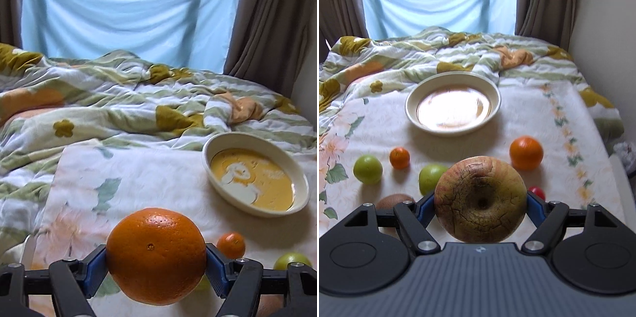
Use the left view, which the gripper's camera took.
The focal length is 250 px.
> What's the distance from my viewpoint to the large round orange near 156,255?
11.6 cm.
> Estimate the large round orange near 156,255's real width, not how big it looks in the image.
5.2 cm.
